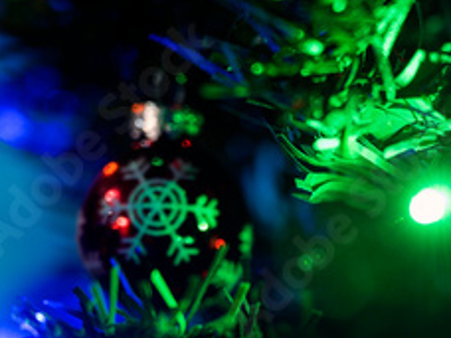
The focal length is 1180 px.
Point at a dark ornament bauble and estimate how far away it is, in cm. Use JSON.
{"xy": [159, 216], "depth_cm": 35.0}
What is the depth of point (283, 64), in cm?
29.7
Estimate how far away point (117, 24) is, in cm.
38.3
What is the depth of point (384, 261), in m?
0.372
